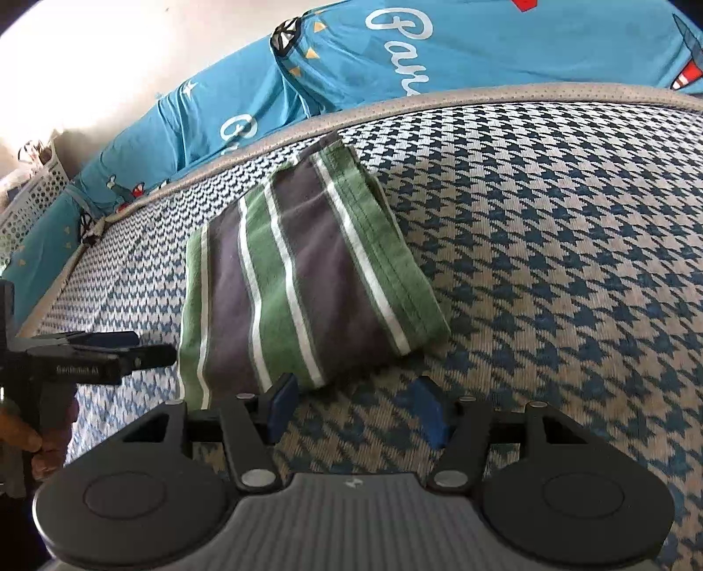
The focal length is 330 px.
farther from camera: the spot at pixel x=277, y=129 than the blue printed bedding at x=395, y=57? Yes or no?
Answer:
yes
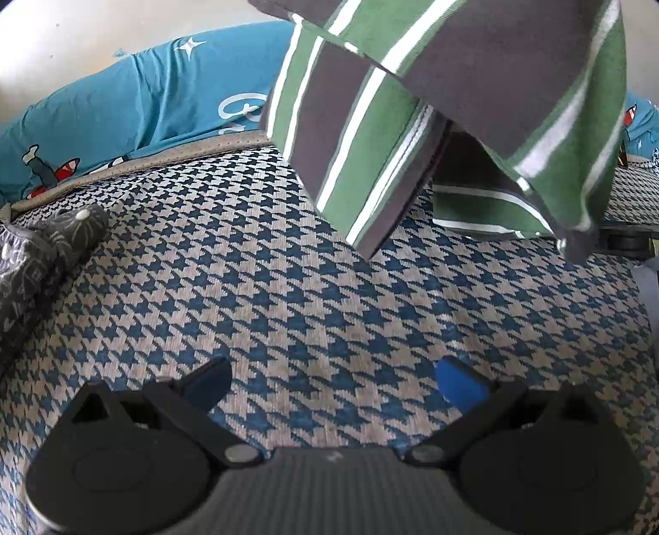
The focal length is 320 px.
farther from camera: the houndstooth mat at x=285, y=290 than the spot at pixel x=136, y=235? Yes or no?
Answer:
no
